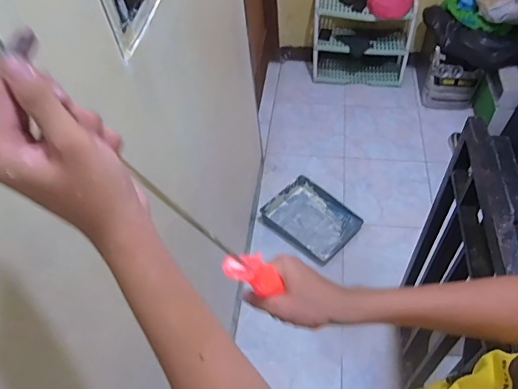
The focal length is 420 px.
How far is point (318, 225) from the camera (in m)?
1.778
